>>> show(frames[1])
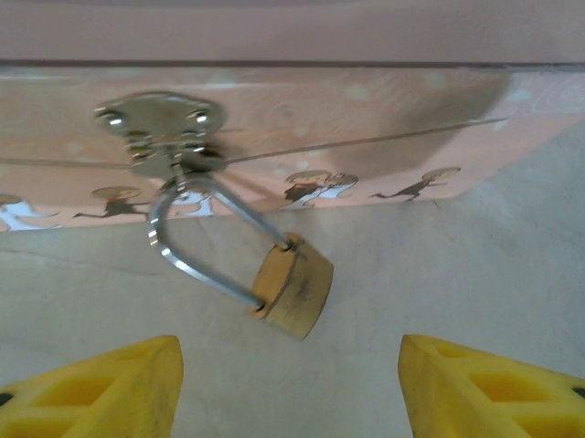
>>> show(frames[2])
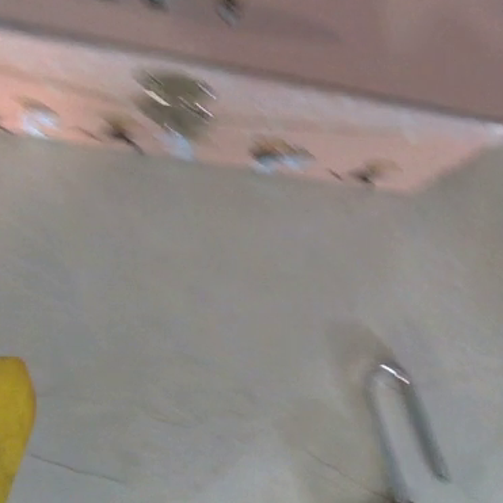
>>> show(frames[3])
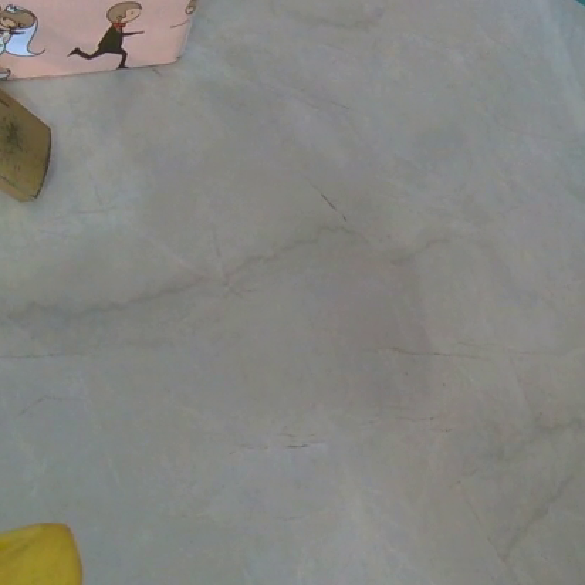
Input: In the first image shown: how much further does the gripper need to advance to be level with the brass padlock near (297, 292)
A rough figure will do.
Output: 1 inch
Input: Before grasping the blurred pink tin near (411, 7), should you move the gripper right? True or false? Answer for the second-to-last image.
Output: true
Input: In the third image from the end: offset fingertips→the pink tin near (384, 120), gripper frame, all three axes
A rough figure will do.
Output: right 1 inch, then up 2 inches, then forward 1 inch
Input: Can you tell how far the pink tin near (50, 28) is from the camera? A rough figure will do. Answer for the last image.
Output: 8 inches
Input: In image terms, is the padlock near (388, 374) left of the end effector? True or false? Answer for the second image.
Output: false
